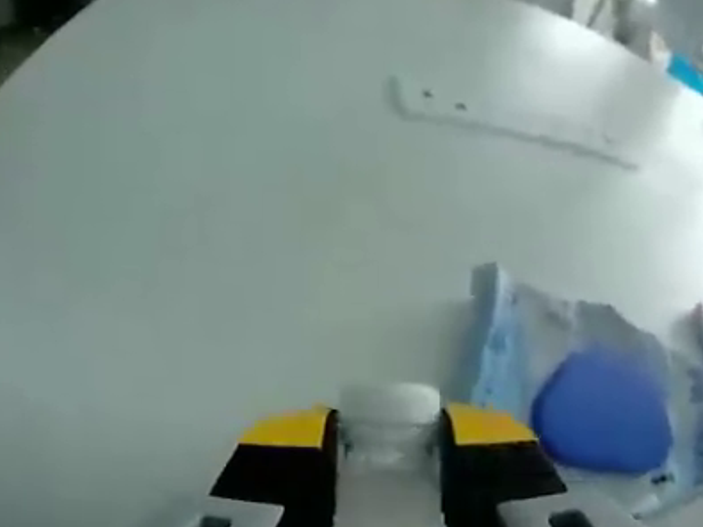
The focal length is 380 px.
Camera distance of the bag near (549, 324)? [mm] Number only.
183
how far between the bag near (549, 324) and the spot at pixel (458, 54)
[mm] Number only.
339
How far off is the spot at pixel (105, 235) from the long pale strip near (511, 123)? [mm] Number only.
337
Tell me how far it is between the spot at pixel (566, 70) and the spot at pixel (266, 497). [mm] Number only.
609
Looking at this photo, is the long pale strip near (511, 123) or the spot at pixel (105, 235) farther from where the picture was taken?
long pale strip near (511, 123)
